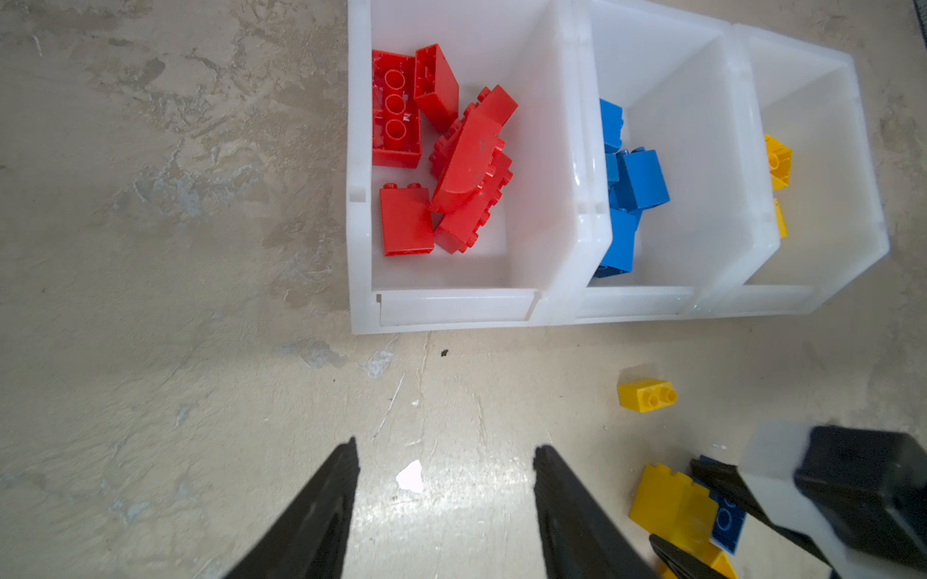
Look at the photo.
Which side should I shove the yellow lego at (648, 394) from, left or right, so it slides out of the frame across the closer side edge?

Left.

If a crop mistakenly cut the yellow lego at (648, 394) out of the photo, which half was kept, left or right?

Left.

